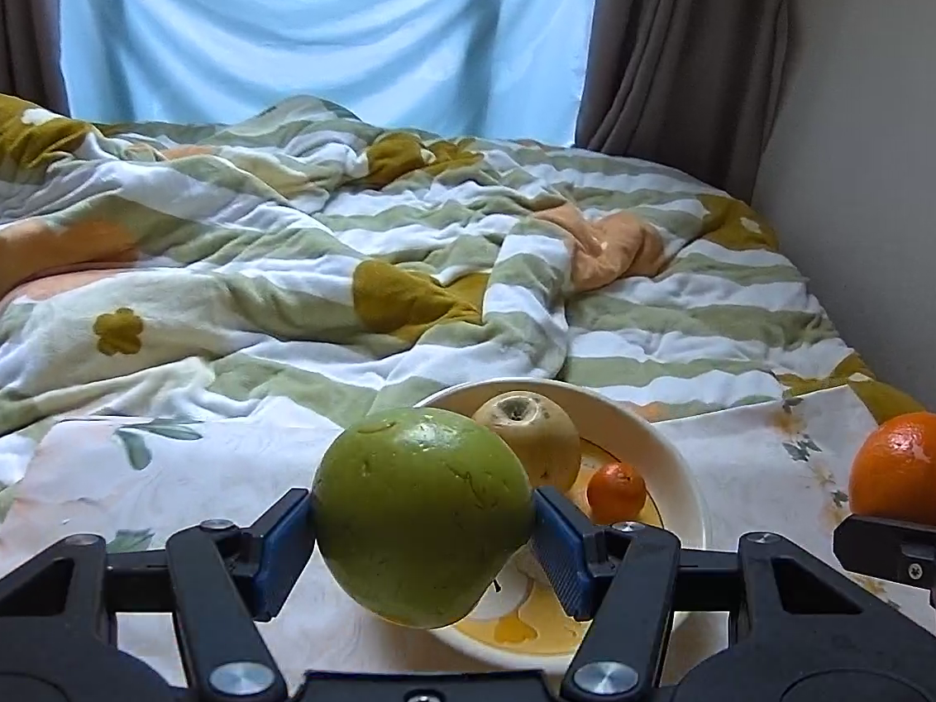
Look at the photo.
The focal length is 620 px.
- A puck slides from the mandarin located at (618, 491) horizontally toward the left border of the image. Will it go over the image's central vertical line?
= yes
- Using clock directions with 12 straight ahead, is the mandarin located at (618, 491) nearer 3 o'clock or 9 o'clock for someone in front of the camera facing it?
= 9 o'clock
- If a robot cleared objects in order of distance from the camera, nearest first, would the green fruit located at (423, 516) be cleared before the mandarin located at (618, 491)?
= yes
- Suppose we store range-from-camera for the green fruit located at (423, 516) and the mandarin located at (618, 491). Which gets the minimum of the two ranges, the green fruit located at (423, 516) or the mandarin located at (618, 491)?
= the green fruit
